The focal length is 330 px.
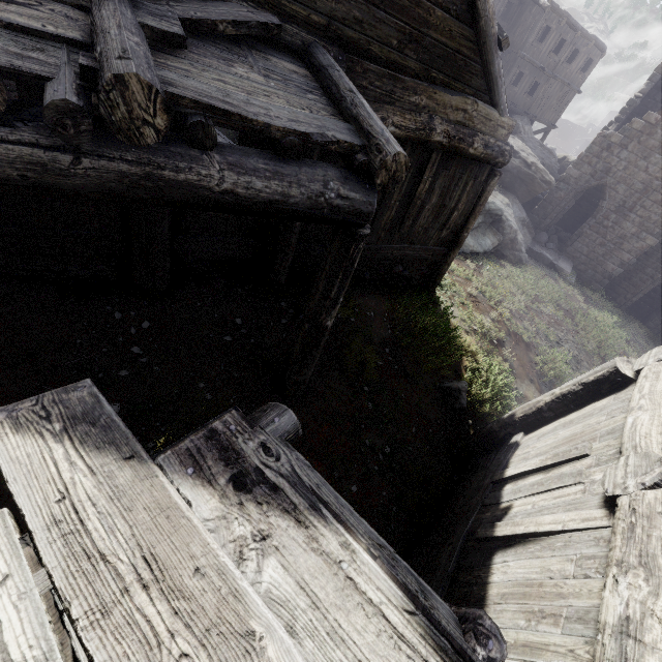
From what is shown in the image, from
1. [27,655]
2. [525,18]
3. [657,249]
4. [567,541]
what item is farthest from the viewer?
[525,18]

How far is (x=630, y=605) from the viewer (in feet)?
6.54

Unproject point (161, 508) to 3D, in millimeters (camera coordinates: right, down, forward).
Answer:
(-748, 785, 1465)

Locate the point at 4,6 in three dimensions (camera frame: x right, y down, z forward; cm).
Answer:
(-213, -211, 216)

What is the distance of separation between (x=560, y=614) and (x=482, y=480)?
10.3 feet

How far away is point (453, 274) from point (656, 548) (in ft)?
34.0

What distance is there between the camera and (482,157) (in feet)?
21.9

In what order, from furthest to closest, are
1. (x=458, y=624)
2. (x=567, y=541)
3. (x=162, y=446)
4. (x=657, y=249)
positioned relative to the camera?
(x=657, y=249), (x=162, y=446), (x=567, y=541), (x=458, y=624)

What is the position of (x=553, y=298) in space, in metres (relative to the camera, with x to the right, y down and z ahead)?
(9.86, -1.44, 14.65)

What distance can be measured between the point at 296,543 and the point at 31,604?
37.1 inches

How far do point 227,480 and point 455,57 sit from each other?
258 inches

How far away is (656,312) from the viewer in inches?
853

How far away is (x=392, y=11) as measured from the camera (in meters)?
4.34

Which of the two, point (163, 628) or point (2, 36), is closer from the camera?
point (163, 628)

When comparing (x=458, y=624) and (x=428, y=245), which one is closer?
(x=458, y=624)

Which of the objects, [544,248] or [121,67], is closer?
[121,67]

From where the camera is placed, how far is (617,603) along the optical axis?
206 cm

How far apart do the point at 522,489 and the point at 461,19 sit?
258 inches

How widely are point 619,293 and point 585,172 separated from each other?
25.3 feet

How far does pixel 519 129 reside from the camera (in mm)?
26125

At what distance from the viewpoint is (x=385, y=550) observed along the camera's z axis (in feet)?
5.16

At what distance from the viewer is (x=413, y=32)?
15.2 ft

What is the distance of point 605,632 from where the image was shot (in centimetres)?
197
